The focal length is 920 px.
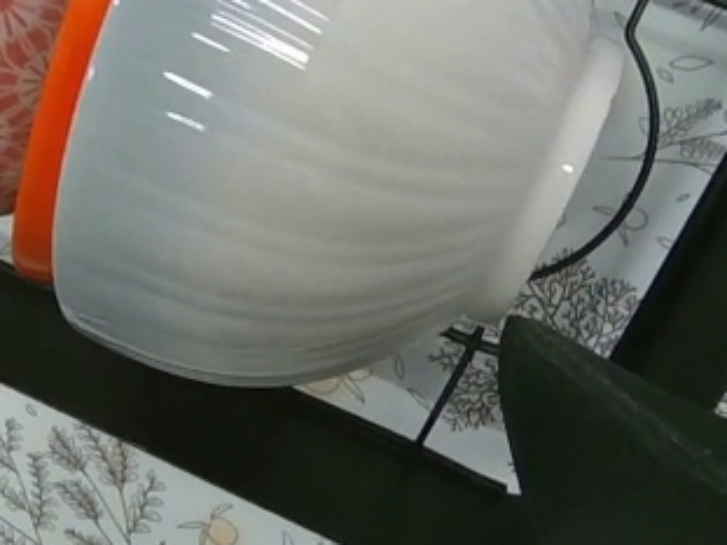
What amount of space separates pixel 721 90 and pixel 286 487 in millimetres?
138

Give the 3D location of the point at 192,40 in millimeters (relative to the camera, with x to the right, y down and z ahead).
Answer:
(-21, -29, 113)

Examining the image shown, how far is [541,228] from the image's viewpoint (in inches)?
5.66

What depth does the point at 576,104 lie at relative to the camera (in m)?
0.141

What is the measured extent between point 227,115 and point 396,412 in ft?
0.516

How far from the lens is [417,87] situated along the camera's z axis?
121 mm

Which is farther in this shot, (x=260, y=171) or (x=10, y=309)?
(x=10, y=309)

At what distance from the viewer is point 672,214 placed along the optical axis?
0.236 meters

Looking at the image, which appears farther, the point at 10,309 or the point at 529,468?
the point at 10,309

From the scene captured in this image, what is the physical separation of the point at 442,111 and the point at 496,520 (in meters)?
0.124

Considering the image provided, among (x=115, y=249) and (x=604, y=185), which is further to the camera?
(x=604, y=185)

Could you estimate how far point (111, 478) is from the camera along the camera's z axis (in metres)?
0.276

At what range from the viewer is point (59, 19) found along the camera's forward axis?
0.434 feet

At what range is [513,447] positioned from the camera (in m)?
0.146

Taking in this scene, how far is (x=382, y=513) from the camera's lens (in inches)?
8.02

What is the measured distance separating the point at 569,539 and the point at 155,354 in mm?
67

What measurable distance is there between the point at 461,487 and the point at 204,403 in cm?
6.6

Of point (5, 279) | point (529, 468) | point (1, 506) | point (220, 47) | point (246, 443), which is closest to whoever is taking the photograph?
point (220, 47)

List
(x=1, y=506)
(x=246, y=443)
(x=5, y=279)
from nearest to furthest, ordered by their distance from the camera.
(x=246, y=443), (x=5, y=279), (x=1, y=506)

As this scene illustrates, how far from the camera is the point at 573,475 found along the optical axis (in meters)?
0.120

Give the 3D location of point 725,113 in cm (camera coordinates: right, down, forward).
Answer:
(8.6, -3.8, 22.8)

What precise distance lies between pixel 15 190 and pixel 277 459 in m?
0.086

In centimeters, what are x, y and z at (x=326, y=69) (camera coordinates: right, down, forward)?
(-0.5, -2.6, 11.5)
